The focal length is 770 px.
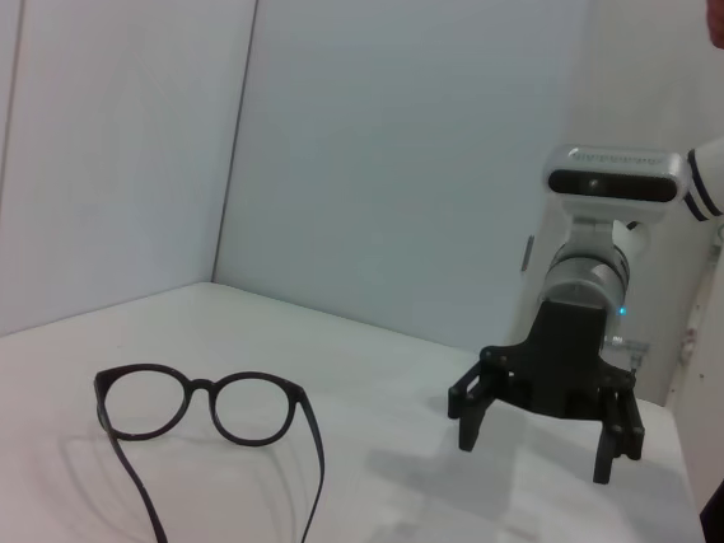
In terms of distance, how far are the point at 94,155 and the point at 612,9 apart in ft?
4.296

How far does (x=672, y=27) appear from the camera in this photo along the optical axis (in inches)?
66.02

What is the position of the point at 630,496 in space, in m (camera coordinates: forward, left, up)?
(0.617, -0.212, -0.178)

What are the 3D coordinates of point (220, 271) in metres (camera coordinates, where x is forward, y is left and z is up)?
(1.036, 0.189, 0.000)

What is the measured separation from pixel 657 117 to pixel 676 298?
41.3cm

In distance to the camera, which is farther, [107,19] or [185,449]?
[107,19]

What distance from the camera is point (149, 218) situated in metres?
0.857

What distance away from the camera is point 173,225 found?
0.911 meters

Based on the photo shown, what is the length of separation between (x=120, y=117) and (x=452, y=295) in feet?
1.394

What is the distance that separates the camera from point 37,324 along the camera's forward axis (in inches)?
28.38

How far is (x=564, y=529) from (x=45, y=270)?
0.493 metres

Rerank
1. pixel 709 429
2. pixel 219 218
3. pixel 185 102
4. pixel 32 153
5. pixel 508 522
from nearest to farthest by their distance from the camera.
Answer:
1. pixel 508 522
2. pixel 32 153
3. pixel 185 102
4. pixel 219 218
5. pixel 709 429

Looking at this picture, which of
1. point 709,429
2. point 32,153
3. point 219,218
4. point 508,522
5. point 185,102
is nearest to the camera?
point 508,522

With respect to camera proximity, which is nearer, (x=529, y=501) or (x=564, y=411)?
(x=564, y=411)

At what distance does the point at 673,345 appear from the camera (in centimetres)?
181.1

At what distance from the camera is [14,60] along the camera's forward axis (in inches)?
24.03

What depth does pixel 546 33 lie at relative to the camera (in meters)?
0.843

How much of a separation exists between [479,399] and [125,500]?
22.3cm

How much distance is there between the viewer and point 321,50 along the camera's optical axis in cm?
93.6

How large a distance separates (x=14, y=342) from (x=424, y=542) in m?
0.402

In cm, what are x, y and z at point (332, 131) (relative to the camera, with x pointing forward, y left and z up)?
(94.8, 3.6, 17.2)

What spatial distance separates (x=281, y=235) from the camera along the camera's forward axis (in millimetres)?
997

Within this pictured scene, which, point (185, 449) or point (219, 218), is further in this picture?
point (219, 218)
